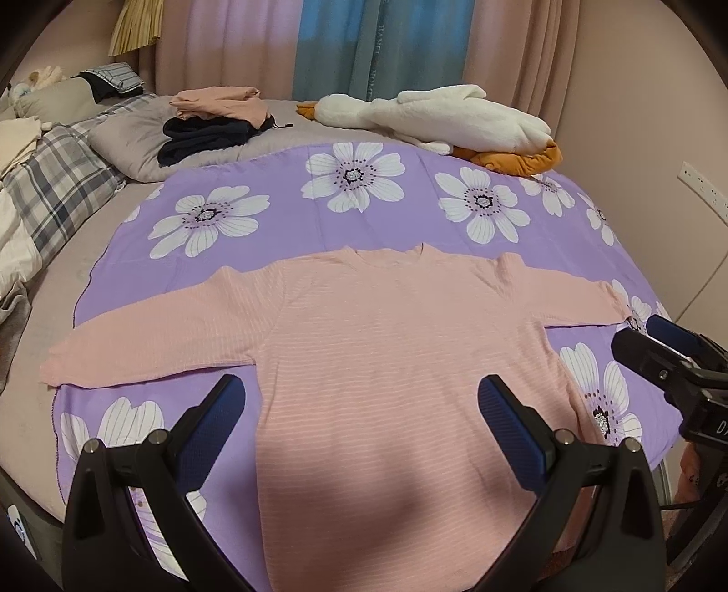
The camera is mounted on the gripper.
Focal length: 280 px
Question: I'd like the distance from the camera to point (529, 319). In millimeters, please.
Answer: Close to 353 mm.

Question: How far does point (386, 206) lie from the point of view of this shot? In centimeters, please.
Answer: 52.4 cm, roughly.

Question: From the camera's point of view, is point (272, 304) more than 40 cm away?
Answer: no

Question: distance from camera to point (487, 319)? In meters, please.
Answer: Looks like 0.349 m.

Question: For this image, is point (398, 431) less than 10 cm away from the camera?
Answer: no

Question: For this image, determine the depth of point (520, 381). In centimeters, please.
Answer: Estimated at 28.2 cm.

